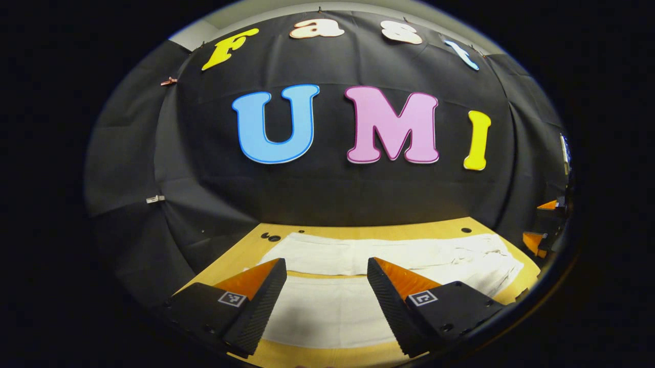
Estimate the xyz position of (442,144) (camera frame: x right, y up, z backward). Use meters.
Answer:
(0.428, 0.179, -0.477)

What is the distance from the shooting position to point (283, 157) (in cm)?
54.3

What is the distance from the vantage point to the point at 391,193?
57.8cm

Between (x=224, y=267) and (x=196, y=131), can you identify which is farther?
(x=196, y=131)

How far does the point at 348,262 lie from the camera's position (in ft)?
1.49

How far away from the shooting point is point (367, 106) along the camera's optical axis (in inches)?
18.37

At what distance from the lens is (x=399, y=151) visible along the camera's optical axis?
501mm

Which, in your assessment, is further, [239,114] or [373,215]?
[373,215]

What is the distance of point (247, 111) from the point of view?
19.50 inches

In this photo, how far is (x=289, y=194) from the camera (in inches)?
24.78

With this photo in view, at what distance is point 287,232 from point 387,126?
0.62 m

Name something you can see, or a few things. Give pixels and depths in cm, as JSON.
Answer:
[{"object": "light wooden table", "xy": [358, 231], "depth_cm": 66.0}]

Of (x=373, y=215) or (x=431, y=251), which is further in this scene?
(x=373, y=215)

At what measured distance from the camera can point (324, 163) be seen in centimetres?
55.2

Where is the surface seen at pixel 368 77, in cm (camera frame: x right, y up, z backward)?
(14.4, 43.2, -43.5)

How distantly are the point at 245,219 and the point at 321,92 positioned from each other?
2.346 feet

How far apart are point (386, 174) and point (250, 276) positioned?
533mm

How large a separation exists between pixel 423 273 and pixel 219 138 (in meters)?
0.90
